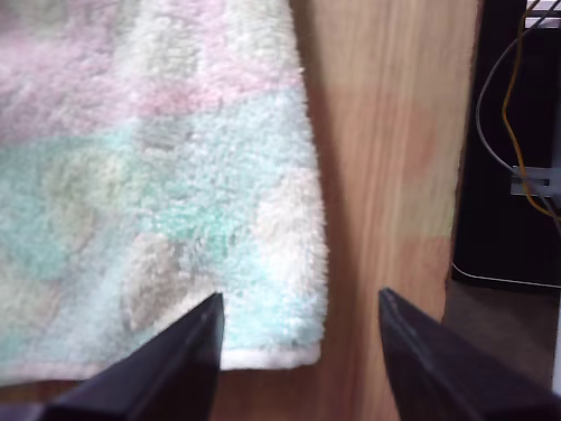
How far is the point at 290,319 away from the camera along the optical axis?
0.147m

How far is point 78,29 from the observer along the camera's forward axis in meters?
0.178

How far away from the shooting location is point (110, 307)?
0.169 m

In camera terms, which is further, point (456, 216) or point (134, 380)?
point (456, 216)

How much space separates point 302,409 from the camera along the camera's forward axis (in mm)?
162

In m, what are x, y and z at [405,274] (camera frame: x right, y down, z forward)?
(0.038, 0.020, 0.155)

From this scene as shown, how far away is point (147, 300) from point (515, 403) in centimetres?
11.6

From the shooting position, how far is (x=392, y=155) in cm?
15.6

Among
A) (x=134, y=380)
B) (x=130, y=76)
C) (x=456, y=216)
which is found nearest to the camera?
(x=134, y=380)

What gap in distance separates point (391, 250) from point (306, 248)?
0.027m

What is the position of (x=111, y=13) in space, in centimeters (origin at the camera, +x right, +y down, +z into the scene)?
(-5.9, -6.8, 17.5)

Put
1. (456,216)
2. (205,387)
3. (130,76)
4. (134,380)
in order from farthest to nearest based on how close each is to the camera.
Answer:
(130,76) > (456,216) > (205,387) > (134,380)

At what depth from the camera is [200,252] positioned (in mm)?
161

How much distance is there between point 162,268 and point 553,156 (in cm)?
68.0

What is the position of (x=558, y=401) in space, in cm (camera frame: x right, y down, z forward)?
(4.2, 2.9, 7.7)

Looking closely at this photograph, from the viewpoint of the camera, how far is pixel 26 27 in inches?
7.20

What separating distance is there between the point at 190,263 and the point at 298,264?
3.6 cm

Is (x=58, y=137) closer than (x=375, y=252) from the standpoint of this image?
No

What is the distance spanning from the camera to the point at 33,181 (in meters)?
0.183

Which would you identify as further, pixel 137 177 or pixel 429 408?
pixel 137 177

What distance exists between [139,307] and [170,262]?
0.017 metres

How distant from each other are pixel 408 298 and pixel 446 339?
0.177ft

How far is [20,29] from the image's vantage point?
0.183 m
